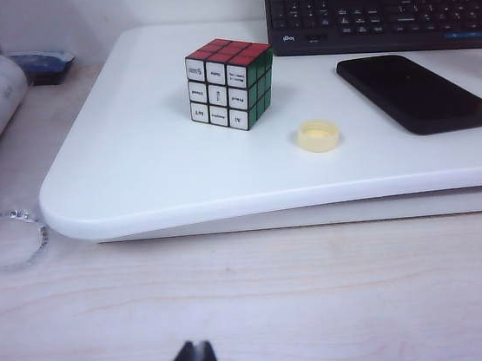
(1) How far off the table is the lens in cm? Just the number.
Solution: 22.9
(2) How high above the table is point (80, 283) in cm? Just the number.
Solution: 0.0
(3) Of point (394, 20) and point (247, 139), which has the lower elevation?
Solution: point (247, 139)
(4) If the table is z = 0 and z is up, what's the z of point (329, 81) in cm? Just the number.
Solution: 5.7
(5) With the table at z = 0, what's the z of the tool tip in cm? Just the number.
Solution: 14.1
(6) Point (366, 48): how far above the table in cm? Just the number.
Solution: 6.4
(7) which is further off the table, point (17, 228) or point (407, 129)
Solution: point (407, 129)
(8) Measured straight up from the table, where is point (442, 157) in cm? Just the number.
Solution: 5.7
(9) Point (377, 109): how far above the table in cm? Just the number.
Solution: 5.8
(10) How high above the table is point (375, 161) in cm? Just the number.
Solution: 5.6
